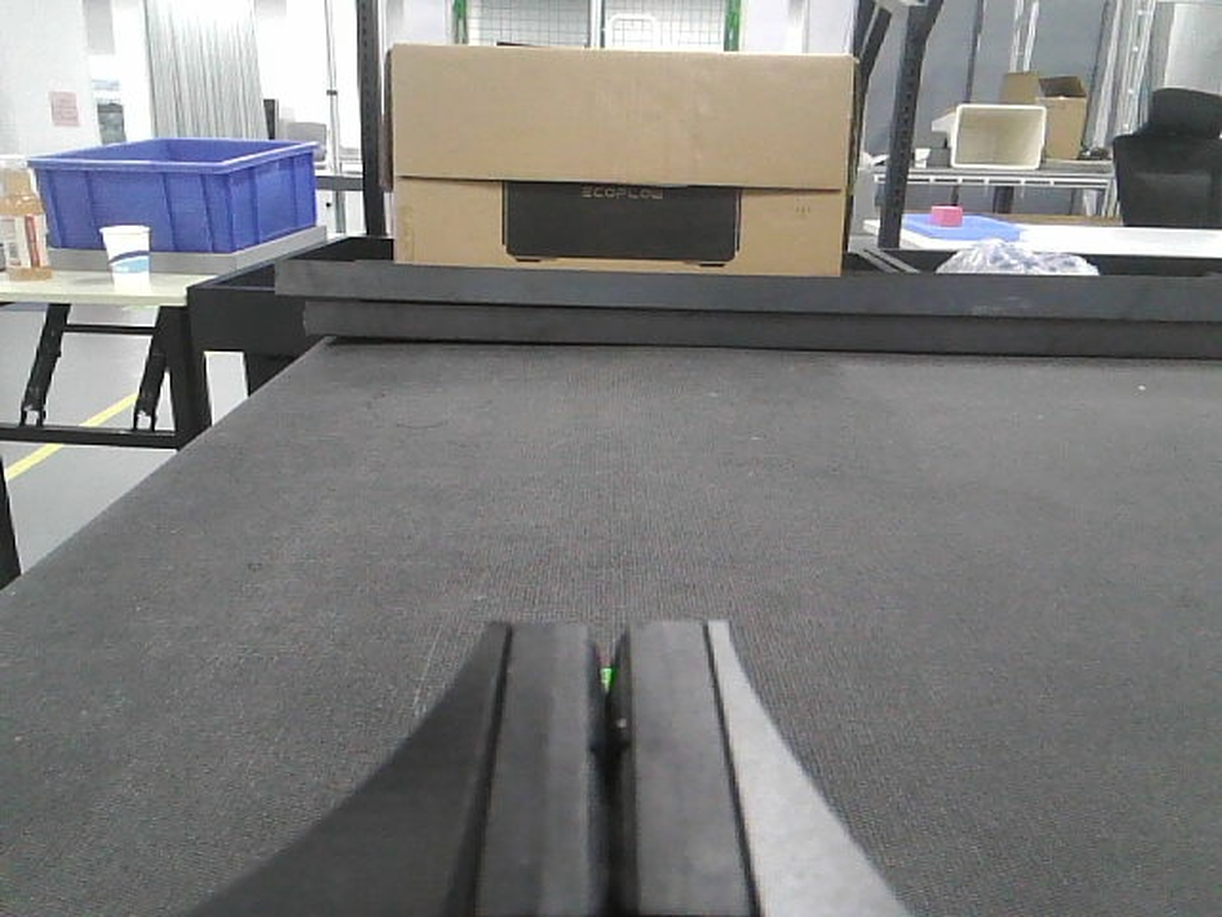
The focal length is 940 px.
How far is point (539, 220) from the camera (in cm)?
96.7
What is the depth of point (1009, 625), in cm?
46.4
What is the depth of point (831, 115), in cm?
93.9
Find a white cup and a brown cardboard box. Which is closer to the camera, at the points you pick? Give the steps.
White cup: pixel (125, 243), depth ≈ 144.2 cm
Brown cardboard box: pixel (652, 134), depth ≈ 94.3 cm
Compare the depths: 94.3 < 144.2
Closer to the camera: brown cardboard box
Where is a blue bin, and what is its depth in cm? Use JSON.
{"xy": [210, 195], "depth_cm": 151.3}
